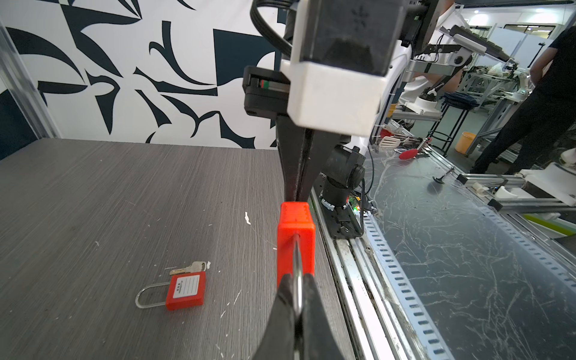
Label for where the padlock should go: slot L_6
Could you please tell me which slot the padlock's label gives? The label gives slot L_6.
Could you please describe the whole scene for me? A gripper points over a dark wood-grain tabletop where a small padlock lies beside a key, and a red-orange object is seen at the gripper's tips. Metal rails and a grey surface run along the right, with other robotic equipment and a person in dark clothing further back. A white panel with dark abstract shapes stands behind the table.
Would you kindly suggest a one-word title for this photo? Robotics
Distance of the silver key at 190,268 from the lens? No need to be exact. 325 mm
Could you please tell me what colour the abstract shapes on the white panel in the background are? Dark blue-grey
